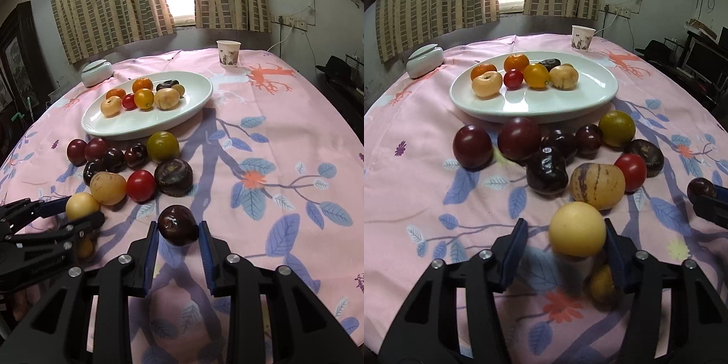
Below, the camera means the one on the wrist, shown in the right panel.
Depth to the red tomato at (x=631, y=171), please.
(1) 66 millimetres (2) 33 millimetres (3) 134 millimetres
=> 3
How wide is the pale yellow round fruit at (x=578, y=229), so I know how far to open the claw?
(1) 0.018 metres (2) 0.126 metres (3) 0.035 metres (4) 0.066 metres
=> 3
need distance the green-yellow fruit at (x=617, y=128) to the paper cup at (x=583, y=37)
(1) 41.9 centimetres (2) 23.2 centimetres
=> 1
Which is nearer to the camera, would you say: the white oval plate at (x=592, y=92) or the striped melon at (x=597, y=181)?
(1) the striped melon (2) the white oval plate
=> 1
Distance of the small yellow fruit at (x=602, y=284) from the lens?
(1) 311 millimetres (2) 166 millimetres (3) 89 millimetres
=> 3
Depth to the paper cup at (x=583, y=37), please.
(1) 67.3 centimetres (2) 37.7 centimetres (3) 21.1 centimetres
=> 2
